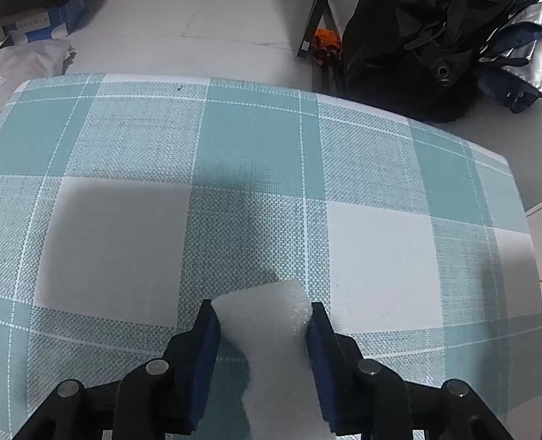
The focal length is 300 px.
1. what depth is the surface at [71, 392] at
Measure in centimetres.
Around 5.5 cm
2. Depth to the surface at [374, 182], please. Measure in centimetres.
Around 17.5 cm
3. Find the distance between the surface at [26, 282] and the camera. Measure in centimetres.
Around 10.9 cm
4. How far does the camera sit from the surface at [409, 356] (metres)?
Around 0.137 m
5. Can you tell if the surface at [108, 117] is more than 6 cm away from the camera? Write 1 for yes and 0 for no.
1
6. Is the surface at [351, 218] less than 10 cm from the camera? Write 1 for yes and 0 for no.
0
